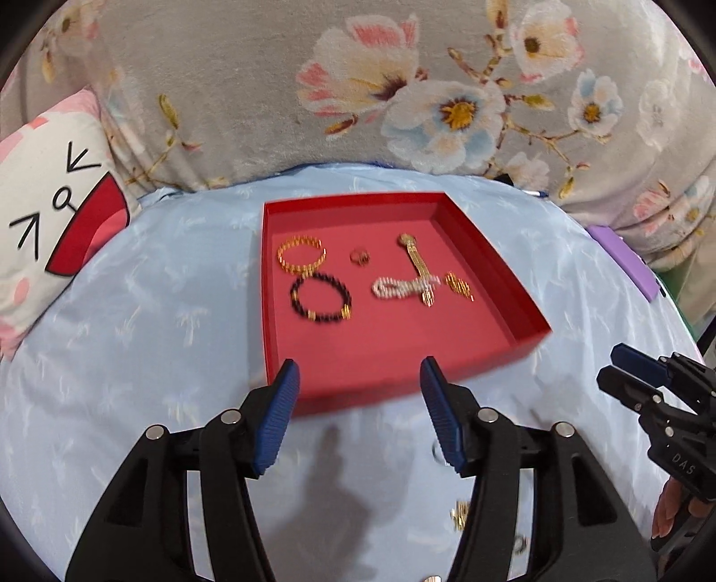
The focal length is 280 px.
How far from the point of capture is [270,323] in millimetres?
228

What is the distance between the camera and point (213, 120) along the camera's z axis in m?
0.33

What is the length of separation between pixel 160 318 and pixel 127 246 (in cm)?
16.5

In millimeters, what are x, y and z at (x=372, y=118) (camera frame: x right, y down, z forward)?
(24, -276, 380)

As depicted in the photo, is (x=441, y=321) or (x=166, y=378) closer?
(x=166, y=378)

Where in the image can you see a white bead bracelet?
[403, 287]

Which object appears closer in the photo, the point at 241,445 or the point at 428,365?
the point at 241,445

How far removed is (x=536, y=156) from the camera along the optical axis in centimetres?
42.6

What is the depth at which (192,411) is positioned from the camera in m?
0.18

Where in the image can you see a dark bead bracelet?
(320,297)

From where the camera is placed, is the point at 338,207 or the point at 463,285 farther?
the point at 338,207

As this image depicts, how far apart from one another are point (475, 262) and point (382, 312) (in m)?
0.14

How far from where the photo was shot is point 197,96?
0.947 feet

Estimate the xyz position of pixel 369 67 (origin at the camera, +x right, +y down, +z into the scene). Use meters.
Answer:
(0.016, -0.323, 0.302)

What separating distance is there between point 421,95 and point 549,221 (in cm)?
31.4

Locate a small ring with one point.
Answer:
[359,256]

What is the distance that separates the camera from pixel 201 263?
293 mm

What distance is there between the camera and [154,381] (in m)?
0.19

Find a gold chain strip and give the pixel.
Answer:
[416,264]

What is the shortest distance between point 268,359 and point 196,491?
122 mm

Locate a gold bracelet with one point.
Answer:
(301, 256)

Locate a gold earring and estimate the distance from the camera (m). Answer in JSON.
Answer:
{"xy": [460, 515], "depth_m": 0.139}

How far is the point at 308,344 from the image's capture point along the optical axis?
0.775ft
